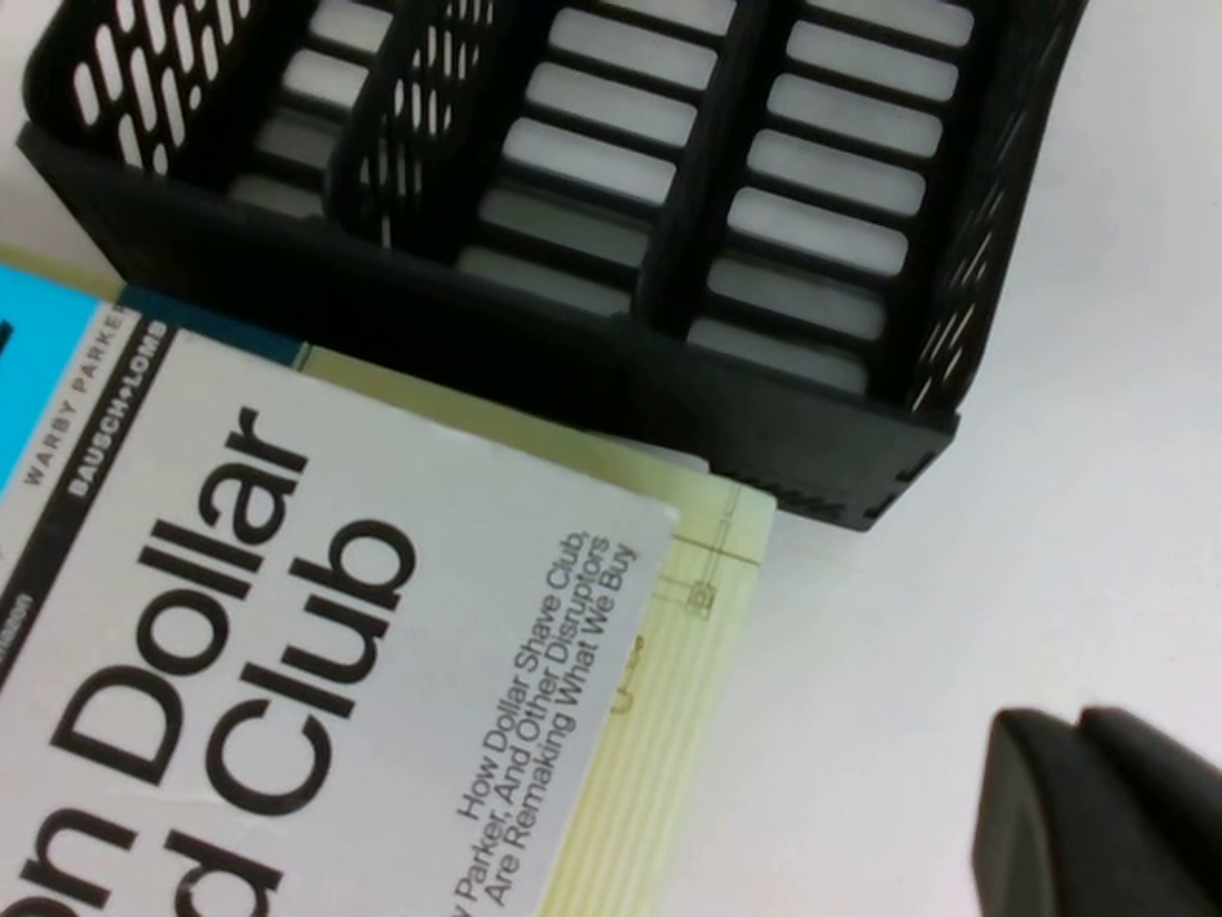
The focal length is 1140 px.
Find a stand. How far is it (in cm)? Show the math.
Location: (573, 363)
Endpoints: (113, 265), (1007, 265)
Apparent size = 1007 - 113 = 894 px
Physical size: about 25.0 cm
Depth = focal length * physical size / apparent size = 1140 * 25.0 / 894 = 31.9 cm
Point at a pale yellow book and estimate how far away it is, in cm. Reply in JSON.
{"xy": [671, 746], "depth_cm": 23.5}
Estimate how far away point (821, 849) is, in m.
0.333
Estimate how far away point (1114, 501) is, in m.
0.369
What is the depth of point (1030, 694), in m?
0.349
